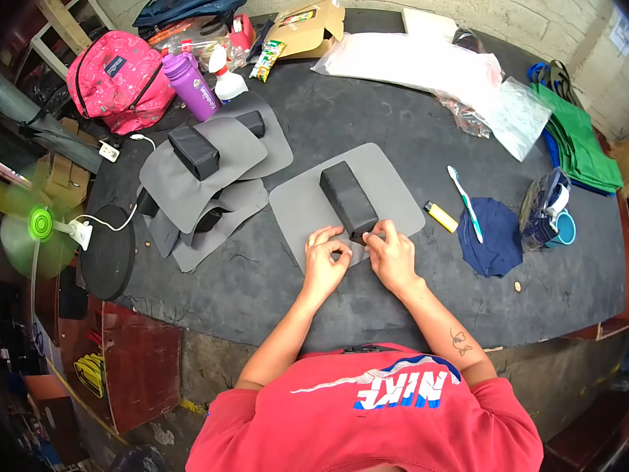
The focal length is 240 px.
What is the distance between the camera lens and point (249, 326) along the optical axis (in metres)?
0.448

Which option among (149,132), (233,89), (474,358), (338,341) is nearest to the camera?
(474,358)

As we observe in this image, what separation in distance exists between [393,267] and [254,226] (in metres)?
0.290

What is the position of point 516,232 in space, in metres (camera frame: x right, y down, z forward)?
(0.454, -0.008, 0.407)

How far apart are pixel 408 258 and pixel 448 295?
0.473 feet

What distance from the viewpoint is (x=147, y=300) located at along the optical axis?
0.487 metres

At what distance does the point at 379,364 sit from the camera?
9.97 inches

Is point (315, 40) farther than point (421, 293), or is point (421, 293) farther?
point (315, 40)

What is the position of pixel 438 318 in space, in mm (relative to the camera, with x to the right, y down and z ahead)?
(202, 137, 344)

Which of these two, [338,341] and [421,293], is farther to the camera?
[338,341]

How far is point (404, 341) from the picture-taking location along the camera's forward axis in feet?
1.325

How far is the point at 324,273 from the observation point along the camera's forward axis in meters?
0.389

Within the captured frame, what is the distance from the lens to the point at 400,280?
0.370 m

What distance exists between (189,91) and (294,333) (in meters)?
0.598

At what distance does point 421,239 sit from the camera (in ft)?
1.472

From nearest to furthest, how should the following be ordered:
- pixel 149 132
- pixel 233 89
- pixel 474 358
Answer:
1. pixel 474 358
2. pixel 233 89
3. pixel 149 132

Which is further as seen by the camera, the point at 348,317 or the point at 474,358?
the point at 348,317

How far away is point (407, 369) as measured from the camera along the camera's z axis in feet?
0.764

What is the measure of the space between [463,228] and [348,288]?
27.3cm

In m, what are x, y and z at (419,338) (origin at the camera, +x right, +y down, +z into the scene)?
(0.200, 0.198, 0.406)

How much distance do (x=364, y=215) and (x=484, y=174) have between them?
13.32 inches

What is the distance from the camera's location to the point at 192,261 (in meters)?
0.492

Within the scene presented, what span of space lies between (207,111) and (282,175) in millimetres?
312
